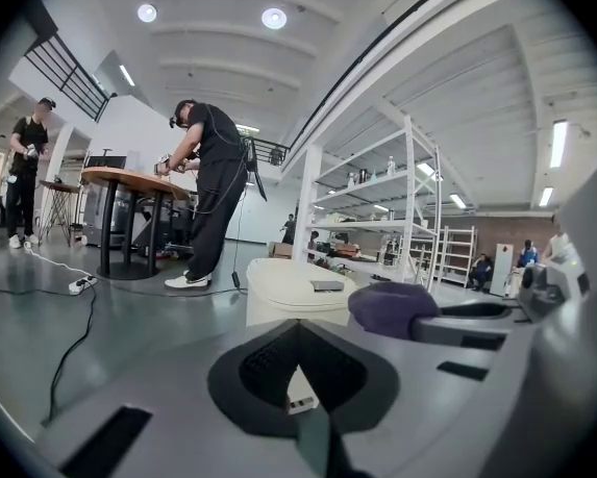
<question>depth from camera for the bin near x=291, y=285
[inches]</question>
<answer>10.2 in.</answer>
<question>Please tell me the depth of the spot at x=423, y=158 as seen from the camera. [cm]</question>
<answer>139.8 cm.</answer>
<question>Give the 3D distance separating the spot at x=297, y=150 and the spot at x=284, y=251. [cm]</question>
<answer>252.1 cm.</answer>
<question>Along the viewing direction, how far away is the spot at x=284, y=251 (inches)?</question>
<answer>119.4 in.</answer>
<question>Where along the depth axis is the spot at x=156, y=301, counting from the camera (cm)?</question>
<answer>70.5 cm.</answer>
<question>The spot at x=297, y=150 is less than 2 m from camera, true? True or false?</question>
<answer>False.</answer>
